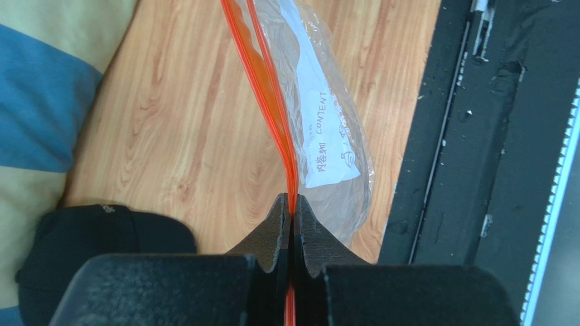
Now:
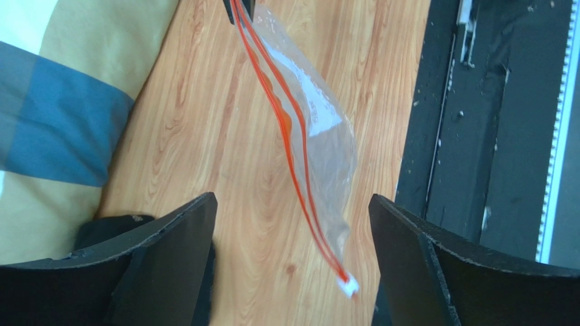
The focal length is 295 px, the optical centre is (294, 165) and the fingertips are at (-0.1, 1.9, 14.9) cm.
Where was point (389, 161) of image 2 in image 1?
[389, 160]
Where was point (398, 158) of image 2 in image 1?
[398, 157]
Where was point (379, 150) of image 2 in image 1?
[379, 147]
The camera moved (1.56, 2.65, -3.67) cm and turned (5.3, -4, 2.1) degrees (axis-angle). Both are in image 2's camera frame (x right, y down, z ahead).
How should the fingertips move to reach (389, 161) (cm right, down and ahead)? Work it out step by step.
Same point in image 1: (389, 160)
Lens distortion: small
Corrected for the turn = (389, 160) rotated by (-5.3, 4, -2.1) degrees = (413, 184)
Parallax in x = 413 - 389 = 24 px
Pixels from centre = 413 - 294 = 119 px
Depth = (focal length * move right - pixels from centre * move ahead) / parallax = (295 * 1.56 - 119 * (-3.67)) / 24 = (460.2 - (-436.73)) / 24 = 896.93 / 24 = 37.4 cm
Right of the camera ≈ 12.2 cm
Down from the camera ≈ -0.6 cm
From the fingertips = (right, down, depth) - fingertips = (12.2, -0.6, 37.4) - (-0.1, 1.9, 14.9) = (12.3, -2.5, 22.5) cm
Between the fingers? no
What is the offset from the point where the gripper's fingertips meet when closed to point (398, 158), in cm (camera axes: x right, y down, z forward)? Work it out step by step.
Same point in image 1: (398, 157)
Lens distortion: small
Corrected for the turn = (398, 157) rotated by (-5.3, 4, -2.1) degrees = (422, 180)
Parallax in x = 422 - 398 = 24 px
Pixels from centre = 422 - 294 = 128 px
Depth = (focal length * move right - pixels from centre * move ahead) / parallax = (295 * 1.56 - 128 * (-3.67)) / 24 = (460.2 - (-469.76)) / 24 = 929.96 / 24 = 38.7 cm
Right of the camera = (x - centre x) * depth / focal length = (398 - 294) * 38.7 / 295 = 13.6 cm
Down from the camera = (y - centre y) * depth / focal length = (158 - 165) * 38.7 / 295 = -0.9 cm
From the fingertips = (right, down, depth) - fingertips = (13.6, -0.9, 38.7) - (-0.1, 1.9, 14.9) = (13.7, -2.8, 23.8) cm
Between the fingers? no
